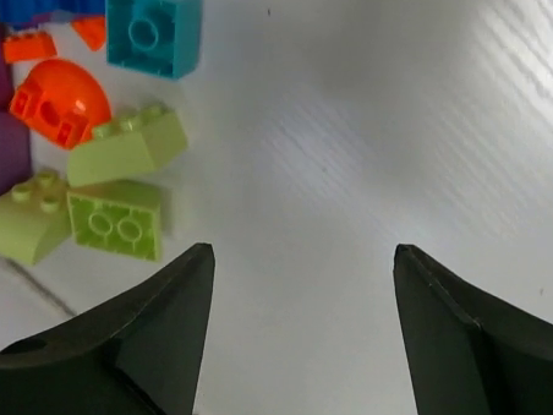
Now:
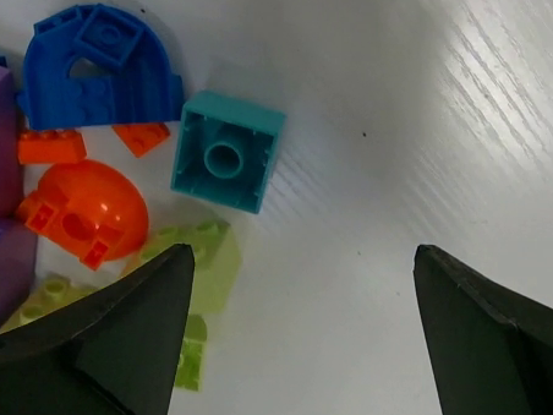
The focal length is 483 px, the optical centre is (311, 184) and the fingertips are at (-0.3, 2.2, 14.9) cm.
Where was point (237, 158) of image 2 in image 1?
[153, 30]
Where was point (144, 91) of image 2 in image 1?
out of view
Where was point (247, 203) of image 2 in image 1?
[166, 70]
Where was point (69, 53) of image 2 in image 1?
out of view
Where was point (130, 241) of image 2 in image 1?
[94, 126]
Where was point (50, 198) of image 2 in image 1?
[26, 87]
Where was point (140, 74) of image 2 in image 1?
out of view
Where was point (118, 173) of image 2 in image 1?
[82, 68]
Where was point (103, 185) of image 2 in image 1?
[69, 77]
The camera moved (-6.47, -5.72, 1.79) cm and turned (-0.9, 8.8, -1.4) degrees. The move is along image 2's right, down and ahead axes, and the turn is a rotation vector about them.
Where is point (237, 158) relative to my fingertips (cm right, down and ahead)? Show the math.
In image 1: (153, 30)
Lens distortion: small
Corrected for the turn = (153, 30) rotated by (0.9, -8.8, 1.4) degrees = (69, 6)
Shift in x = 69 - 237 = -168 px
Pixels from centre = 69 - 311 = -242 px
Depth = (focal length * move right - pixels from centre * move ahead) / shift = (483 * (-6.47) - (-242) * 1.79) / (-168) = (-3125.01 - (-433.18)) / (-168) = -2691.83 / (-168) = 16.0 cm
Right of the camera = (x - centre x) * depth / focal length = (237 - 311) * 16.0 / 483 = -2.5 cm
Down from the camera = (y - centre y) * depth / focal length = (158 - 184) * 16.0 / 483 = -0.9 cm
Offset = (right, down, depth) - fingertips = (-2.5, -0.9, 16.0) - (-0.3, 2.2, 14.9) = (-2.2, -3.1, 1.1) cm
Between the fingers? no
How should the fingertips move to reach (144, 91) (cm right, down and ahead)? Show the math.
In image 1: out of view, so can't triangulate
Depth by eye ~ 16.3 cm
Right of the camera = (x - centre x) * depth / focal length = (144 - 311) * 16.3 / 483 = -5.6 cm
Down from the camera = (y - centre y) * depth / focal length = (91 - 184) * 16.3 / 483 = -3.1 cm
Offset = (right, down, depth) - fingertips = (-5.6, -3.1, 16.3) - (-0.3, 2.2, 14.9) = (-5.3, -5.3, 1.4) cm
Between the fingers? no
